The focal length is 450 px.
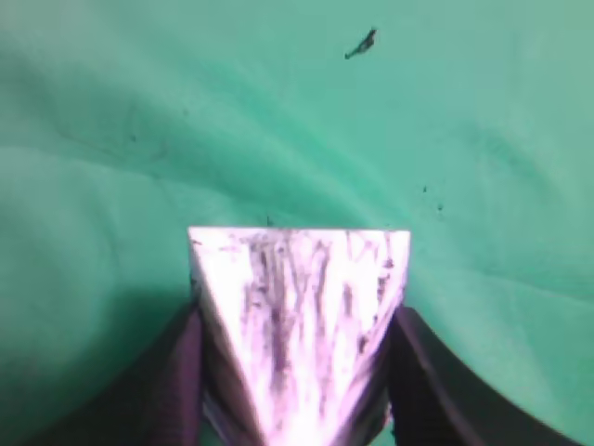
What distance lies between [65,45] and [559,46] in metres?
0.25

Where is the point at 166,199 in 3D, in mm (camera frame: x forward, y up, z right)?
(236, 4, -69)

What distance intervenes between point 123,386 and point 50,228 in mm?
186

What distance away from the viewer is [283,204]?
0.24 meters

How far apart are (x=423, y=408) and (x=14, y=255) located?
228mm

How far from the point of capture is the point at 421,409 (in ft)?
0.29

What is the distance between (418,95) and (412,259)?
0.09 m

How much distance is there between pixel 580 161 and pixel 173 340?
9.00 inches

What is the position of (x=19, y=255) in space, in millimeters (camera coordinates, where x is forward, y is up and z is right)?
(237, -25, -144)

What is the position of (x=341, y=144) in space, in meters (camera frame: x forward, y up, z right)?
(0.236, 0.032, 0.022)

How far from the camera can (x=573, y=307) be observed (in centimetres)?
24.4

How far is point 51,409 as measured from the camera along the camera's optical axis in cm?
24.5

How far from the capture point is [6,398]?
24.5 cm

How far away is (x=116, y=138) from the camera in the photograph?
233 mm

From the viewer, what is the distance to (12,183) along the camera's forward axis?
9.21 inches

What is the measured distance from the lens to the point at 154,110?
0.23m

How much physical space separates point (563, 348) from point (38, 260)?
0.921 feet

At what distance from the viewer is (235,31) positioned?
0.23 metres
